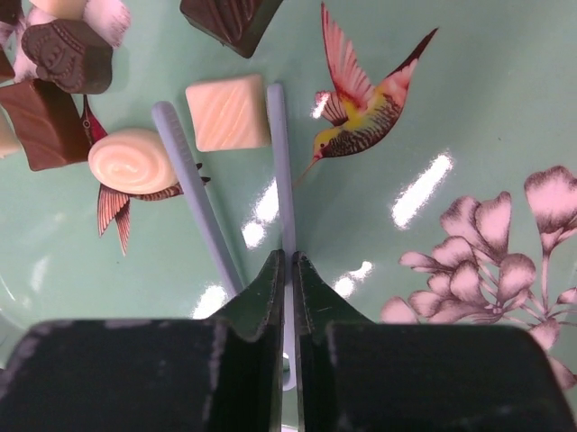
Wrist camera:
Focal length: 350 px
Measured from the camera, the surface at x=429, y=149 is 5 in away.
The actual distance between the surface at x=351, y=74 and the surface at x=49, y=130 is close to 5 in.
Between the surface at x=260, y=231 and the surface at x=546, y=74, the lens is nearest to the surface at x=546, y=74.
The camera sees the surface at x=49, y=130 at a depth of 5 in.
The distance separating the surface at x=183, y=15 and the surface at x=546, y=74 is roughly 5 in.
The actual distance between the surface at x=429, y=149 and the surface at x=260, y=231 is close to 3 in.
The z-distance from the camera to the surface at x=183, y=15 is 5 in.
